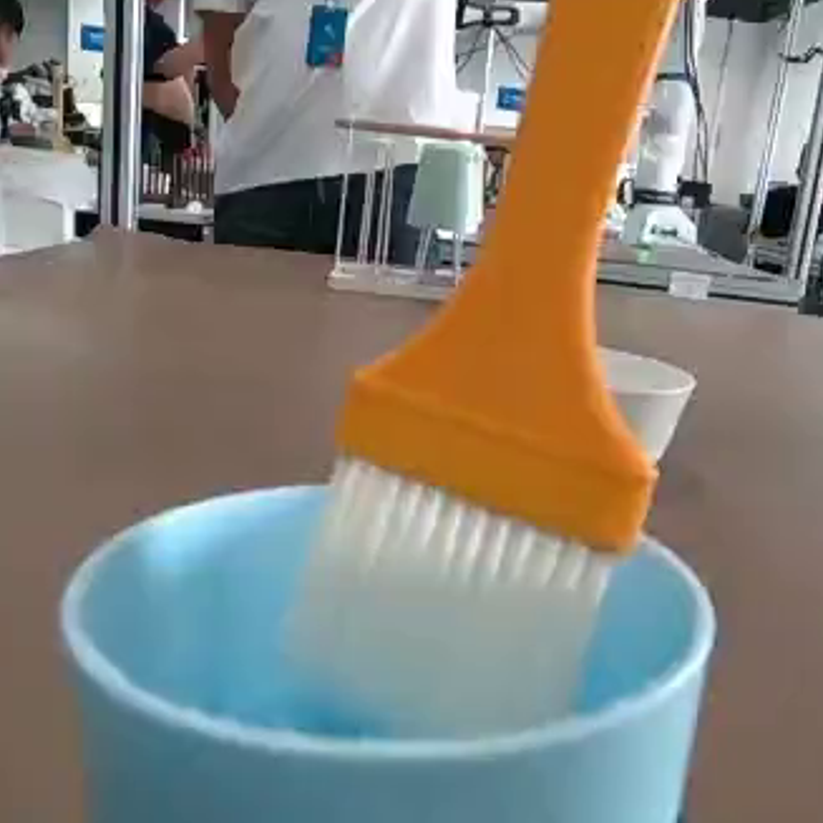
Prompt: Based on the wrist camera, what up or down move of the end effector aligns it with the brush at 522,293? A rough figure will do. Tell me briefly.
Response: Just 7 cm up.

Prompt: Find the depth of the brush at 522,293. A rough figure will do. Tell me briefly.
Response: The depth is 11 cm.

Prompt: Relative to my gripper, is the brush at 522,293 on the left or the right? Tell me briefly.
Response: Right, no doubt.

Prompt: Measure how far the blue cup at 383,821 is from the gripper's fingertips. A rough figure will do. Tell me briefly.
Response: 8 cm in a straight line.

